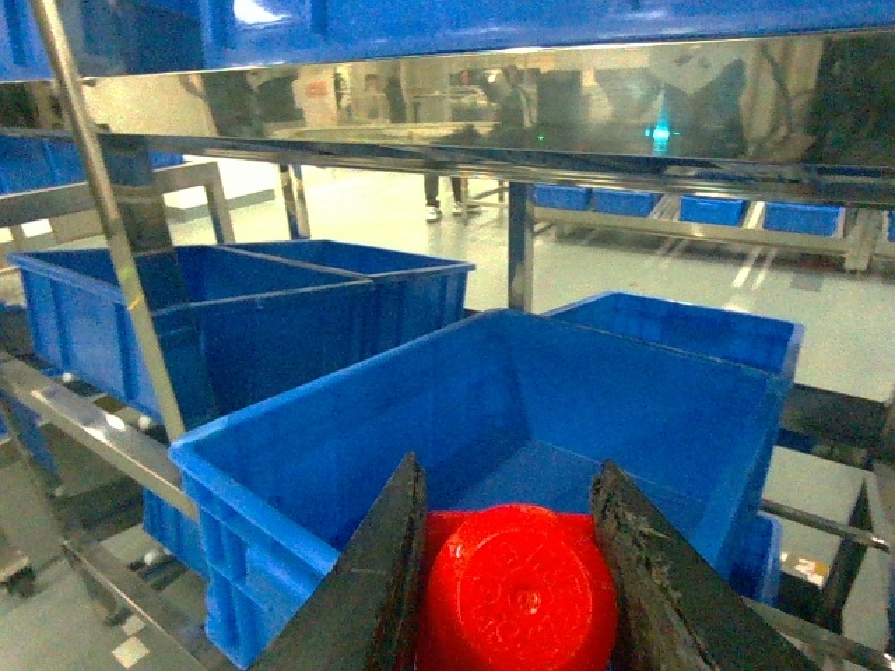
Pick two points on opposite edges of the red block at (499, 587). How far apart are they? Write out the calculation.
Real size ≈ 2.6 cm
Endpoints: (425, 587), (614, 587)
Size in the image = 614 − 425 = 189 px
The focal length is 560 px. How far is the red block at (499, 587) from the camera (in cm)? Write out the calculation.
Distance from the camera = focal length × real size ÷ size in the image = 560 × 2.6 ÷ 189 = 7.7 cm
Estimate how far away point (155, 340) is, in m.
0.501
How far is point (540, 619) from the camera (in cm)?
7.2
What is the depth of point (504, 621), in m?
0.072
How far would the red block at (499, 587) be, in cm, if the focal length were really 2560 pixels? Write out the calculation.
Distance from the camera = focal length × real size ÷ size in the image = 2560 × 2.6 ÷ 189 = 35.2 cm
